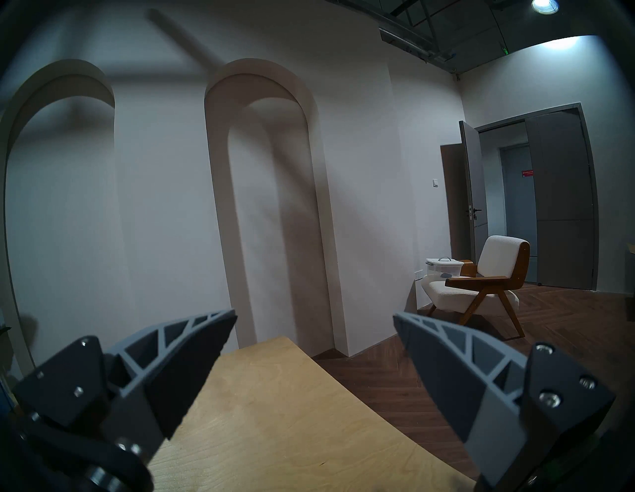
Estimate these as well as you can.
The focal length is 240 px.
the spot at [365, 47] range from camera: 6 ft
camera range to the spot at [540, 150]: 8 ft
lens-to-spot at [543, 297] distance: 7 ft
